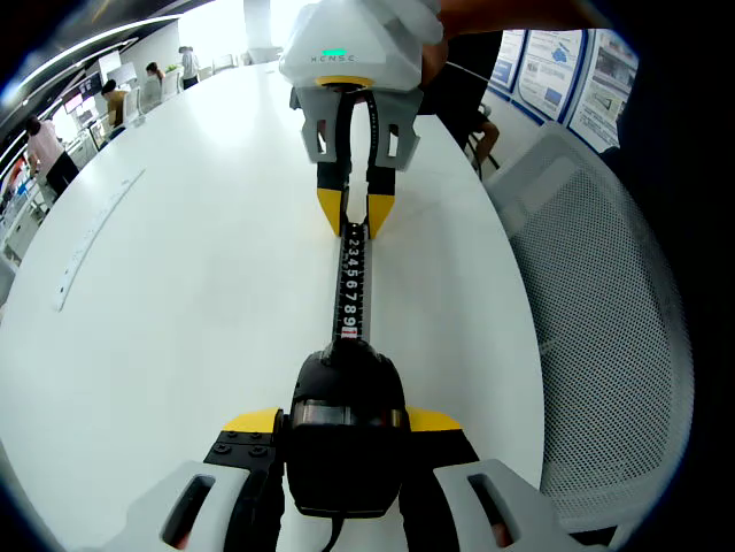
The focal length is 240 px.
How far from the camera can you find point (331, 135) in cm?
15.3

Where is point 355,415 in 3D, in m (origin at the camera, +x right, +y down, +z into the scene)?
(0.000, 0.040, 0.070)

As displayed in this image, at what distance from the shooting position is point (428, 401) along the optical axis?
0.15 meters

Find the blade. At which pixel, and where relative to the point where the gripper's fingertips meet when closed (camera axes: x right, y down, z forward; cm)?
[350,288], offset (-0.7, -6.0, 6.6)

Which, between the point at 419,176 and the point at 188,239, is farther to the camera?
the point at 419,176

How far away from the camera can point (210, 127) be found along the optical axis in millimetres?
362

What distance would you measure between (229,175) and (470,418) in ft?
1.21

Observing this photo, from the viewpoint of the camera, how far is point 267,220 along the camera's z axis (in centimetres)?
22.3

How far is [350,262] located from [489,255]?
0.15 metres

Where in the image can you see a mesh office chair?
(609, 335)

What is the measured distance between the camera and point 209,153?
297mm

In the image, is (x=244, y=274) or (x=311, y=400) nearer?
(x=311, y=400)

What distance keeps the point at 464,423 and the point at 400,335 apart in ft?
0.28

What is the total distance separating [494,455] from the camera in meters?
0.13

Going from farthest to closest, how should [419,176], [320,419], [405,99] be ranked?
[419,176] > [405,99] > [320,419]

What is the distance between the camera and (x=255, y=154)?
11.43 inches

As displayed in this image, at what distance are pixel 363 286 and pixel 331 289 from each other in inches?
1.02

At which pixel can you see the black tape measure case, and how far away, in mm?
(343,430), 67 mm

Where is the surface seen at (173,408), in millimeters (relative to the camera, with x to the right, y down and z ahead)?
(-136, 89, 129)

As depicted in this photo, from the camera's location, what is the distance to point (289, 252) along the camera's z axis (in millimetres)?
206
